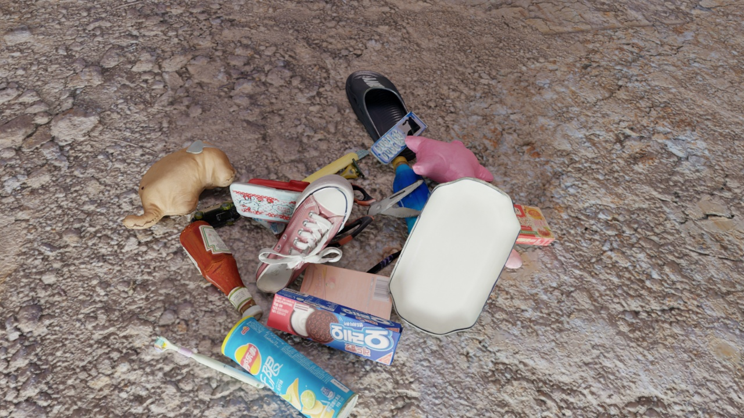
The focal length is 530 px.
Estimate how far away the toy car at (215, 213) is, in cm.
98.0
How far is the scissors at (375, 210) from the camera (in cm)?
97.0
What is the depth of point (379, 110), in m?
1.092
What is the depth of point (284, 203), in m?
0.896
